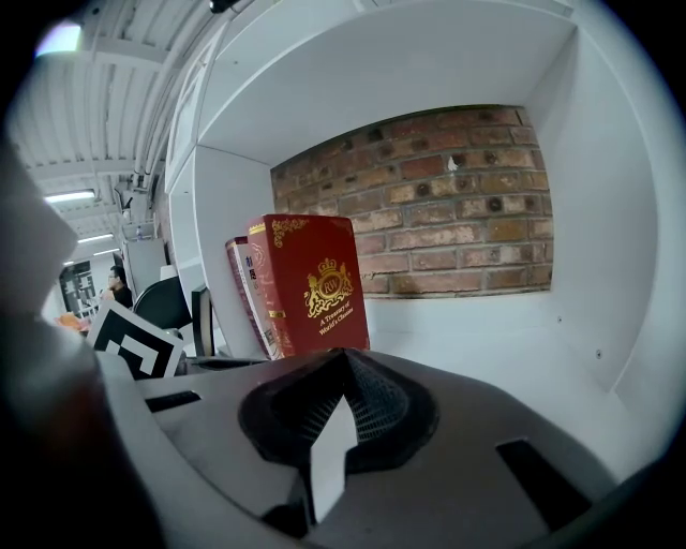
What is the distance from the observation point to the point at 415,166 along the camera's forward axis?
0.344 meters

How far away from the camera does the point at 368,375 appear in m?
0.079

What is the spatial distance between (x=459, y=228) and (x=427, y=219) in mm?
83

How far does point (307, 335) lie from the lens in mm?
204

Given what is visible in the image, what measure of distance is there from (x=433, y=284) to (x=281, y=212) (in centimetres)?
54.7

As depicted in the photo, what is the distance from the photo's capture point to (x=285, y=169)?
1.644ft

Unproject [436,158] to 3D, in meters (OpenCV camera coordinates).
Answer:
(0.228, -0.279, 0.316)

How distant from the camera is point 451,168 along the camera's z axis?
0.309 meters

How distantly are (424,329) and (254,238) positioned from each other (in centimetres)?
38.5

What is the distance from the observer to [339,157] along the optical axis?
16.39 inches

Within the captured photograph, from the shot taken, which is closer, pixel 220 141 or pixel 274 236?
pixel 274 236

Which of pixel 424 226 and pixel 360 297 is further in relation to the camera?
pixel 424 226

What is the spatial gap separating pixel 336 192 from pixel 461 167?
0.340 metres

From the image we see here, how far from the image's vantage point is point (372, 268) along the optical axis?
45.4 cm

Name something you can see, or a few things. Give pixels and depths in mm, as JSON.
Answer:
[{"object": "brick wall", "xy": [450, 203], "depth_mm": 332}]

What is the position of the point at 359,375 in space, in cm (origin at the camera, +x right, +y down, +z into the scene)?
(0.9, 6.1, 8.6)

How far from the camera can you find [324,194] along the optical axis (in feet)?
1.522

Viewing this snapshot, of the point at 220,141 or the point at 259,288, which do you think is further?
the point at 220,141
